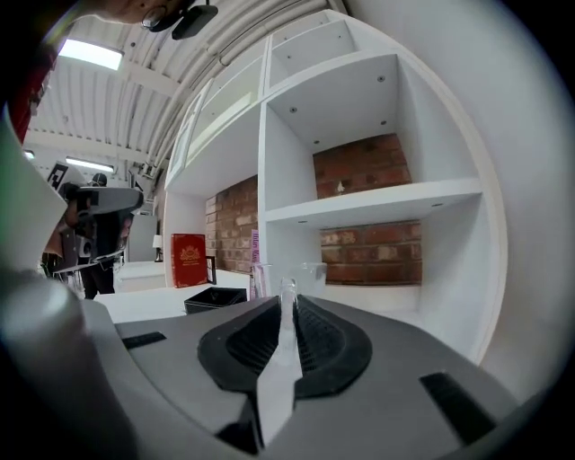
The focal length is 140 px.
Please tell me the depth of the point at <305, 108> as seen from the camera.
Answer: 23.1 cm
Where in the image can you see a wall? It may not be in the frame, in which case answer 'skip'.
Answer: <373, 254>
Determine whether the point at <226, 129> is positioned farther from the camera than the point at <169, 230>. (yes/no)
Answer: No
